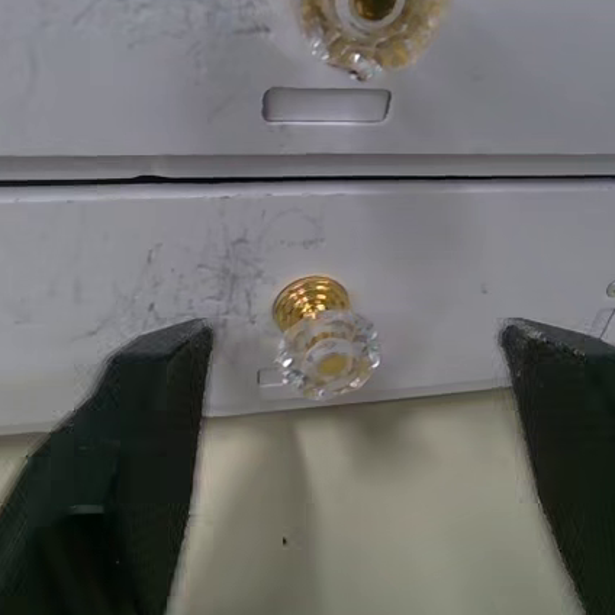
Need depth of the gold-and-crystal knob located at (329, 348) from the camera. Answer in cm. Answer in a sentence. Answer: The camera is separated from the gold-and-crystal knob located at (329, 348) by 10 cm.
